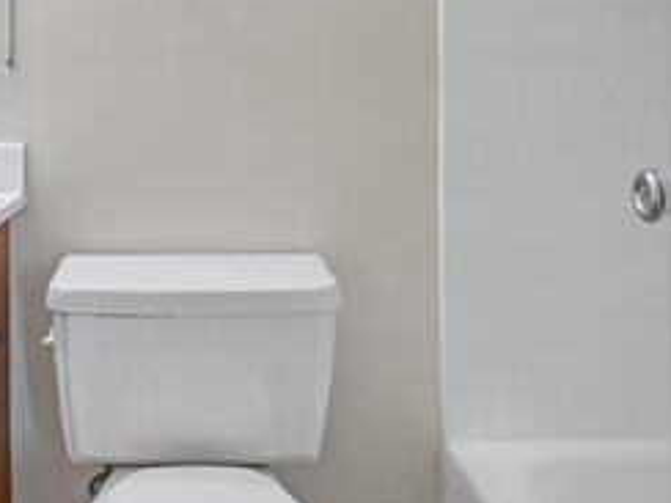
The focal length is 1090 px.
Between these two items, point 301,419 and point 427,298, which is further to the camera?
point 427,298

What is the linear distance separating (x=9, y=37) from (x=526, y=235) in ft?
3.58

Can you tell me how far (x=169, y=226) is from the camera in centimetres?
214

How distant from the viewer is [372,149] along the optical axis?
7.20ft

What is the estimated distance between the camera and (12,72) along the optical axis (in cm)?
208

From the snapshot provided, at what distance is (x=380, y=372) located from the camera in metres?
2.23

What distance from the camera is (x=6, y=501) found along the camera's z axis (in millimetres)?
2084

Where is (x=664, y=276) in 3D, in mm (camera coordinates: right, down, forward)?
(636, 47, 2271)

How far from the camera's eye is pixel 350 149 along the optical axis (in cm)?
219

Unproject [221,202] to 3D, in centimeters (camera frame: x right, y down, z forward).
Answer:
(-23, -10, 215)

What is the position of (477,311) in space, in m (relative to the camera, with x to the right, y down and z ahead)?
(0.27, 0.12, 2.23)

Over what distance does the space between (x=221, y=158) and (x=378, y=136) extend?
0.31 meters

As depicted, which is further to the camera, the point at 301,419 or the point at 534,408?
the point at 534,408

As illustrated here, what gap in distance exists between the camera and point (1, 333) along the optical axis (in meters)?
2.04

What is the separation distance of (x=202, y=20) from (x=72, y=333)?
27.7 inches

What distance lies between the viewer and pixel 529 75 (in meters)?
2.20

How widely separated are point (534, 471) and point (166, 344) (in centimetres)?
76

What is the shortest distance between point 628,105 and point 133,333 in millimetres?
1086

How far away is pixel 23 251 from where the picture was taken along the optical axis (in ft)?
6.90

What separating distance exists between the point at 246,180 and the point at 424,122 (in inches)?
14.6
